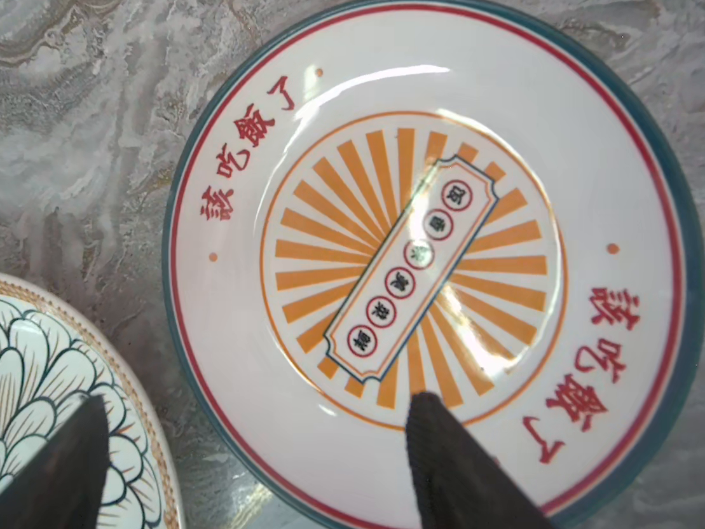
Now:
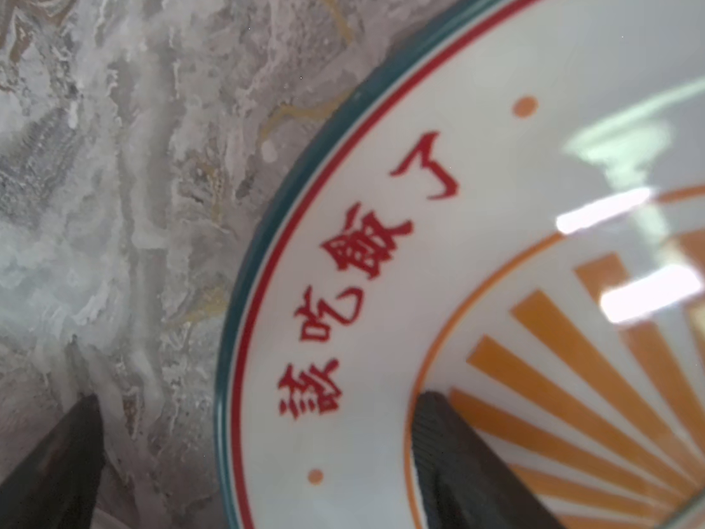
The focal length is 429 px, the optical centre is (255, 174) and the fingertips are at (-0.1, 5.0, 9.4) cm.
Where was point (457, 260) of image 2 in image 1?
[293, 141]
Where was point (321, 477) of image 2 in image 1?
[216, 257]
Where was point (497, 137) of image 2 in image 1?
[310, 85]
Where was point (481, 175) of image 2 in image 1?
[303, 101]
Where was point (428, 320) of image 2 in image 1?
[279, 171]
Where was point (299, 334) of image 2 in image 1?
[216, 169]
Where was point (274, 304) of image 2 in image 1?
[207, 150]
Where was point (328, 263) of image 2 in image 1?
[236, 133]
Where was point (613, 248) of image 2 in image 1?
[350, 138]
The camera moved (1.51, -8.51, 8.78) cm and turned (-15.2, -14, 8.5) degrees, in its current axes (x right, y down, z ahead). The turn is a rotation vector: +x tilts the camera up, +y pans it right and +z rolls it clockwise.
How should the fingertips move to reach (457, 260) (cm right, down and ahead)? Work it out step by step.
In image 1: (293, 141)
Lens distortion: small
With the camera's turn undone = (293, 141) rotated by (15.2, 14, -8.5) degrees = (394, 1)
Disparity in y = 1 − 260 = -259 px
Pixels from centre = 1 − 174 = -173 px
Depth = (focal length × move down − pixels from centre × move ahead) / disparity = (429 × (-8.51) − (-173) × 8.78) / (-259) = (-3650.79 − (-1518.94)) / (-259) = -2131.85 / (-259) = 8.2 cm
Right of the camera ≈ 3.9 cm
Down from the camera ≈ 1.5 cm
From the fingertips = (right, down, depth) − fingertips = (3.9, 1.5, 8.2) − (-0.1, 5.0, 9.4) = (4.0, -3.5, -1.2) cm
Between the fingers? no
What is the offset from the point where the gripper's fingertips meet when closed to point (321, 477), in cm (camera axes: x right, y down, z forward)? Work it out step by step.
In image 1: (216, 257)
Lens distortion: small
With the camera's turn undone = (216, 257) rotated by (15.2, 14, -8.5) degrees = (326, 139)
Disparity in y = 139 − 477 = -338 px
Pixels from centre = 139 − 174 = -35 px
Depth = (focal length × move down − pixels from centre × move ahead) / disparity = (429 × (-8.51) − (-35) × 8.78) / (-338) = (-3650.79 − (-307.3)) / (-338) = -3343.49 / (-338) = 9.9 cm
Right of the camera ≈ 1.5 cm
Down from the camera ≈ 6.5 cm
From the fingertips = (right, down, depth) − fingertips = (1.5, 6.5, 9.9) − (-0.1, 5.0, 9.4) = (1.6, 1.5, 0.5) cm
Between the fingers? maybe
